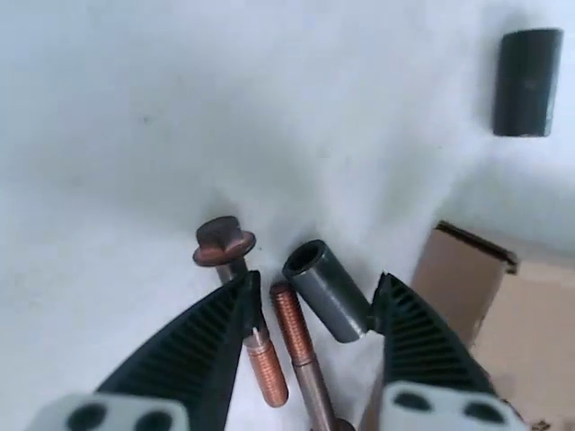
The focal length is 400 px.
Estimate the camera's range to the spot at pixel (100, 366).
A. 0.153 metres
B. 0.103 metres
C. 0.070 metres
A
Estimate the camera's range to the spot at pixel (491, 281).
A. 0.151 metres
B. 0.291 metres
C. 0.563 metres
A
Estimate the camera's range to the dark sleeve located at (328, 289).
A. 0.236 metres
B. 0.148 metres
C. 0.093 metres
B
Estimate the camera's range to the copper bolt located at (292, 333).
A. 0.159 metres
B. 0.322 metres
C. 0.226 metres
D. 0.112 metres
A
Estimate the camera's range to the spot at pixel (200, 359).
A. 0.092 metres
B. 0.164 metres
A
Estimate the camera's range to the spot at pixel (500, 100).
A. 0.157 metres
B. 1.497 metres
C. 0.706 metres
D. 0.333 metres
A
